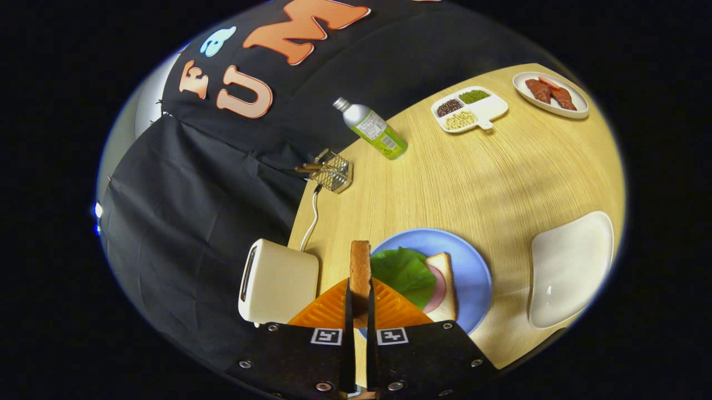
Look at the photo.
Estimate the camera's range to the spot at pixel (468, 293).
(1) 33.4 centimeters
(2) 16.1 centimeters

2

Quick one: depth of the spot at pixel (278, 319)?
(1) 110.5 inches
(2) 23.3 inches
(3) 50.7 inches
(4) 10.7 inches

4

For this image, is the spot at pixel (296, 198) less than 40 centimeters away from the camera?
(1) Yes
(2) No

2

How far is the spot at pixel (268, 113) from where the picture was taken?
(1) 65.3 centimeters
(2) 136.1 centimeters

1

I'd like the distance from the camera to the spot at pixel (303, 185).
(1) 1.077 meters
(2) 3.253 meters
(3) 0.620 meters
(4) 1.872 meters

1

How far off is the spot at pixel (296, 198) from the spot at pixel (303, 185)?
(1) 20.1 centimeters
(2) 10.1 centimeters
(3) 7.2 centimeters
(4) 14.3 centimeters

2

